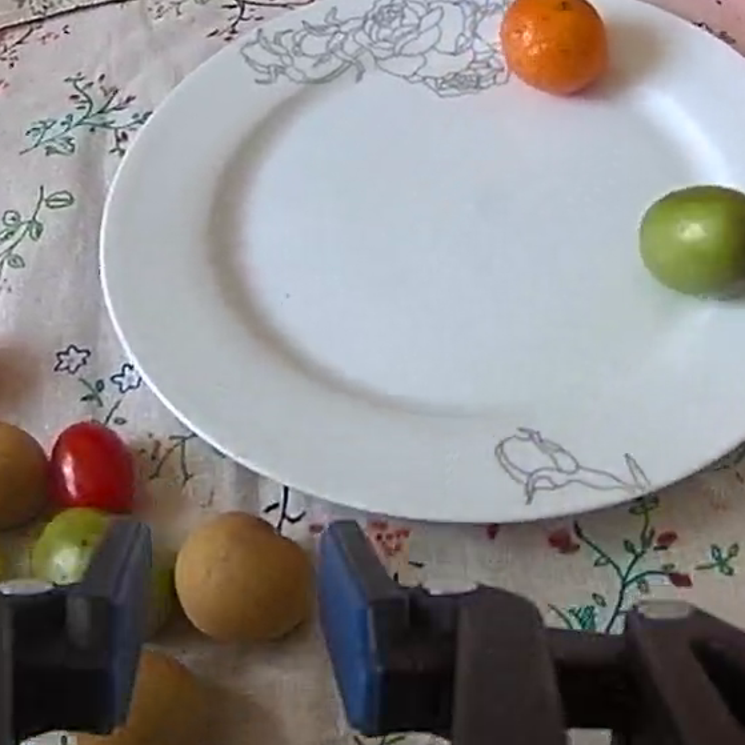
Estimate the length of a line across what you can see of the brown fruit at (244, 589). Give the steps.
Actual span ≈ 2.8 cm
Opposite edges: (244, 513), (244, 648)
Apparent span = 648 − 513 = 135 px
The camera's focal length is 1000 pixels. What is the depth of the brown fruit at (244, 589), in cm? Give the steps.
Depth = focal length × actual span / apparent span = 1000 × 2.8 / 135 = 20.7 cm
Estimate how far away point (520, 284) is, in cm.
24.9
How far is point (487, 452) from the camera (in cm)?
21.2
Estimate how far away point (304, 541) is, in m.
0.22
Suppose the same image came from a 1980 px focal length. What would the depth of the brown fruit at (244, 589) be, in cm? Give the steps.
Depth = focal length × actual span / apparent span = 1980 × 2.8 / 135 = 41.1 cm
